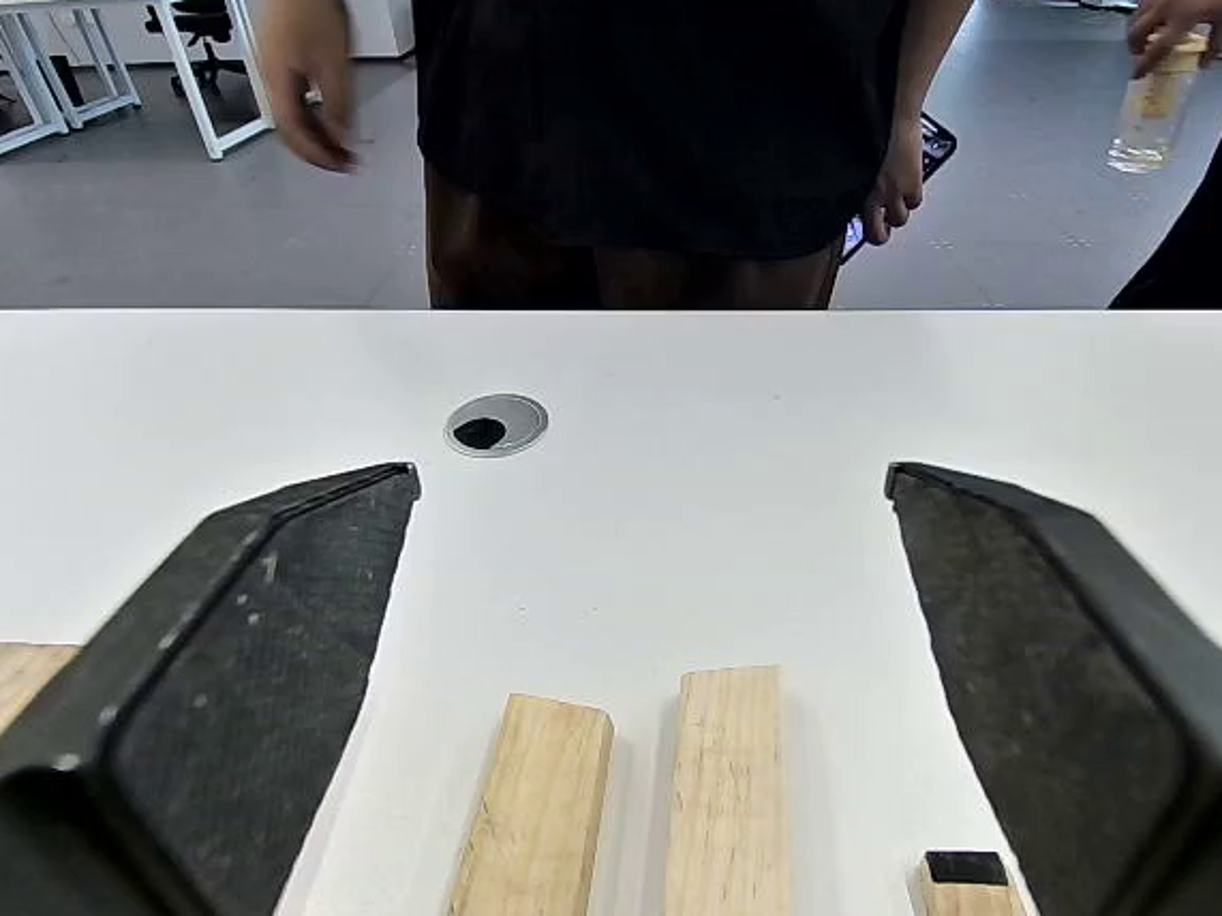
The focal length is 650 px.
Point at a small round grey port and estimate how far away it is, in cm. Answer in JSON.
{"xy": [497, 424], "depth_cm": 34.2}
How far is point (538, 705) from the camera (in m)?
0.207
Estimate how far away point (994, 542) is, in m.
0.072
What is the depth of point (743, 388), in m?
0.389
